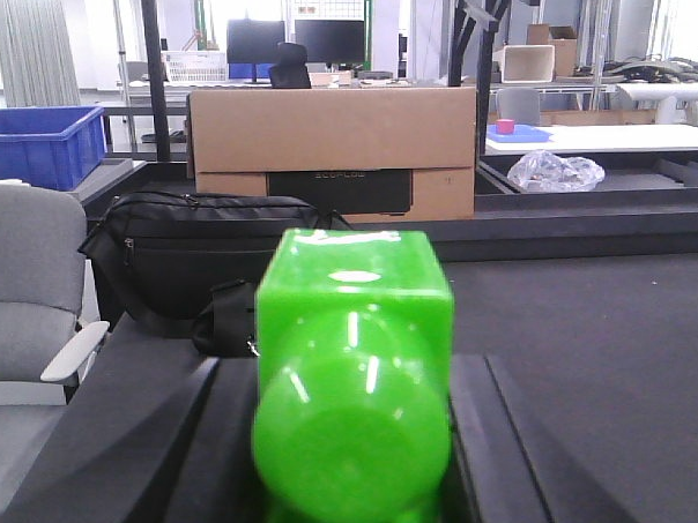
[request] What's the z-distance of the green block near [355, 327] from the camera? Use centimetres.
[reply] 8.3 cm
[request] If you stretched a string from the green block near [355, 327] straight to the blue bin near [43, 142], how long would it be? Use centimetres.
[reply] 146.8 cm
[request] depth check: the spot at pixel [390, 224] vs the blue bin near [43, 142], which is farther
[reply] the blue bin near [43, 142]
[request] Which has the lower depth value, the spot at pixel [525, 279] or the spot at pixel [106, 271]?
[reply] the spot at pixel [106, 271]
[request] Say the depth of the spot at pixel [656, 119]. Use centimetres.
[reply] 309.1 cm
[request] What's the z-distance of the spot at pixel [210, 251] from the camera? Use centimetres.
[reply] 75.4 cm
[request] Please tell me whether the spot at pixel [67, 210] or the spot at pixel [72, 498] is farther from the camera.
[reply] the spot at pixel [67, 210]
